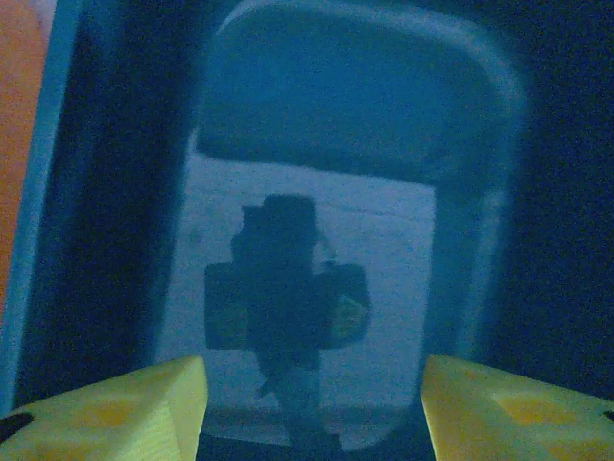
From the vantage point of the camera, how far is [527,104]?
15.5 cm

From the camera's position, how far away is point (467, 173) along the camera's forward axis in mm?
157

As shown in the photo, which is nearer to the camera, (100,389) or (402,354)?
(100,389)

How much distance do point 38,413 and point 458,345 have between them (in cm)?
14.6

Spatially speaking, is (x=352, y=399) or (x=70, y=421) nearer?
(x=70, y=421)

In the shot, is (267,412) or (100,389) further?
(267,412)

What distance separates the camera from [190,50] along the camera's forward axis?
0.458 feet

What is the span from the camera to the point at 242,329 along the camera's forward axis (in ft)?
0.498

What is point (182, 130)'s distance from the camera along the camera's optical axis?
0.142 m

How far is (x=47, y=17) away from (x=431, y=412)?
0.188 meters

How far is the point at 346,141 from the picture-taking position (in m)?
0.151

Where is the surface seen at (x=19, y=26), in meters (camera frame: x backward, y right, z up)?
(-0.143, -0.111, 0.080)

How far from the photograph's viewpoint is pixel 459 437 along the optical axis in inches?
2.89

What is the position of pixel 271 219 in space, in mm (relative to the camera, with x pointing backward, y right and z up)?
(-150, -15, 6)

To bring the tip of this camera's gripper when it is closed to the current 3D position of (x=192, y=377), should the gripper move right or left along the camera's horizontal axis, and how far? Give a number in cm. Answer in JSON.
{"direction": "left", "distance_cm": 2.7}

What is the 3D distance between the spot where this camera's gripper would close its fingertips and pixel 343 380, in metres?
0.069

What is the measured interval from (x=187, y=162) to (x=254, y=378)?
0.091 m

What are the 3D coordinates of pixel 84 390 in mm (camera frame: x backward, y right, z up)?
(-72, -43, -30)

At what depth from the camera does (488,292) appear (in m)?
0.158

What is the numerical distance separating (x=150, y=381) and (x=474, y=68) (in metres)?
0.161

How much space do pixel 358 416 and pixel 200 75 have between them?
15.2cm

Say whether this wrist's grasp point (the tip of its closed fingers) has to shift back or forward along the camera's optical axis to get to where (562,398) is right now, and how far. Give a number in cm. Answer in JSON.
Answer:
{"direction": "back", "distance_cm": 2.5}

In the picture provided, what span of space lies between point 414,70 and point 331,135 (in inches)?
1.72

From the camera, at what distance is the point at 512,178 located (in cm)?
15.9

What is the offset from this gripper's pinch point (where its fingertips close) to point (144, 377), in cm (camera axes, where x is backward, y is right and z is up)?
(1.6, -3.5, 0.5)
